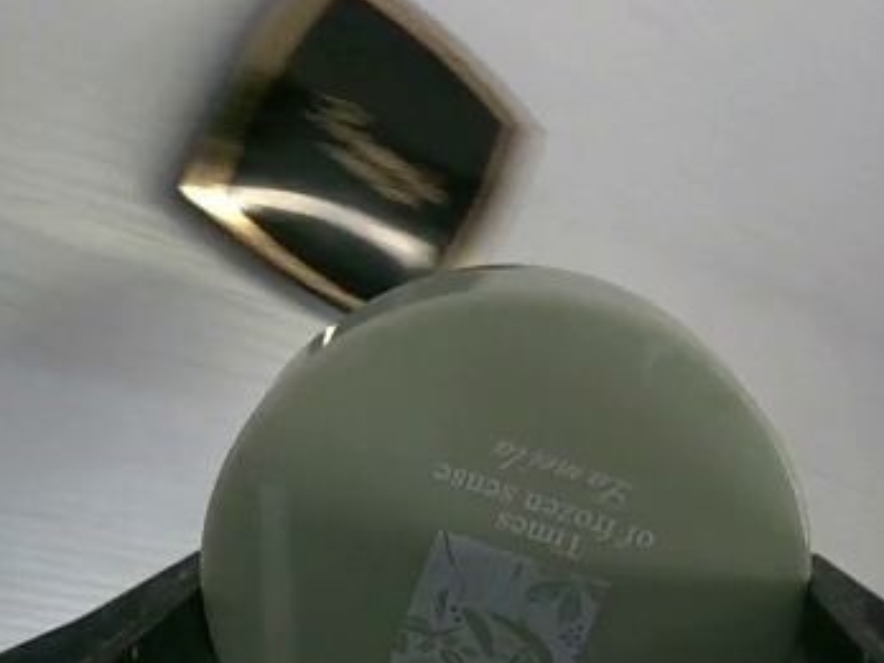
Is the black gold-rimmed compact small enough across to fit a 1.4 inches opening? Reply YES or NO.
NO

The round olive-green case located at (508,552) from the black gold-rimmed compact located at (350,128), distance, in inches? Reply in plain English.
I'd say 5.7 inches.

What's the depth to the black gold-rimmed compact, in inches? Reply in plain English.
Roughly 9.0 inches.

